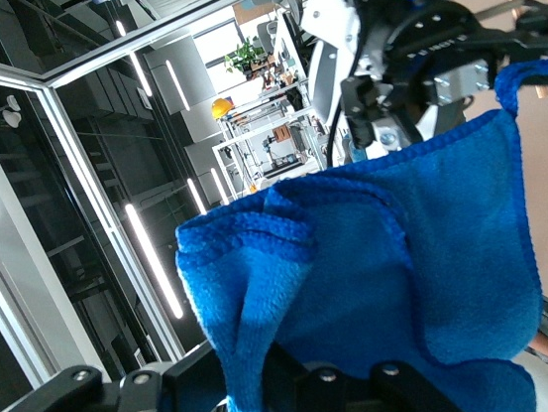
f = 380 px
distance between the surface at (444, 75) and the surface at (272, 268): 17.1 cm
the surface at (192, 10) z distance from camera: 104.3 cm
point-to-point distance the surface at (192, 10)–the surface at (474, 222): 109.3 cm
the surface at (399, 240) camera range: 13.5 cm
the surface at (193, 263) / the surface at (399, 240) distance: 7.2 cm
distant one of the surface at (444, 75), the surface at (272, 268): The surface at (444, 75)
